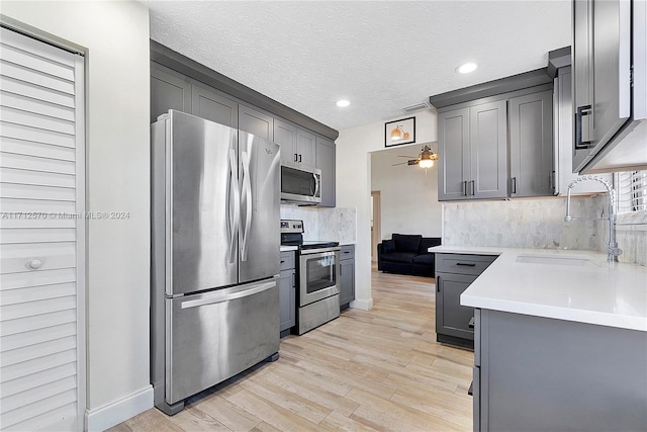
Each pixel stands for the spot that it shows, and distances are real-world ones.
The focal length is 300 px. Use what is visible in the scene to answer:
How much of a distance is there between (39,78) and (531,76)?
341 centimetres

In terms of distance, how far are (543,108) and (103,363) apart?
3765 mm

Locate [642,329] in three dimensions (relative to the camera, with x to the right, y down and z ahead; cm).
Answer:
(76, 27, 71)

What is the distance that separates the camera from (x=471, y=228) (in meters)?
3.31

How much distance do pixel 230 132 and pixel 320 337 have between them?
2.12m

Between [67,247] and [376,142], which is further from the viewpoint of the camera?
[376,142]

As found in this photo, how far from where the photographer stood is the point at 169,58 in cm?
220

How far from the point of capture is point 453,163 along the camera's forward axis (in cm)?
311

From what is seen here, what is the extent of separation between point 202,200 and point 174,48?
1208 millimetres

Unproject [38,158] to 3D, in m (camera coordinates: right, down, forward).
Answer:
(-1.43, -0.29, 1.50)

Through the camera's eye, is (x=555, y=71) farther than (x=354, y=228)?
No

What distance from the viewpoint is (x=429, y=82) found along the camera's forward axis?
275 centimetres

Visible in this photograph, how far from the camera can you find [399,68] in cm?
249

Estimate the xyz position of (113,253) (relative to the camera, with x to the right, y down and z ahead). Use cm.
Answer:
(-119, 21, 170)

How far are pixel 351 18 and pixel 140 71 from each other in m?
1.35

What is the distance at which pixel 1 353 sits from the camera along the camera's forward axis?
1.39 metres

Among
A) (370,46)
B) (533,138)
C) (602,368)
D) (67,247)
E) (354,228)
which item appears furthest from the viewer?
(354,228)

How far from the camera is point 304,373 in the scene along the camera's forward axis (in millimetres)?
2279

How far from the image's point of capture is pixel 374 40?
2113mm

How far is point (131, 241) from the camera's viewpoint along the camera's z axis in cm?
178

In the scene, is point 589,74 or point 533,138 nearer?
point 589,74

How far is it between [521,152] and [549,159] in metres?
0.23

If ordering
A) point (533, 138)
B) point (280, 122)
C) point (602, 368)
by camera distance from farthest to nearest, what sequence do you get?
point (280, 122) → point (533, 138) → point (602, 368)
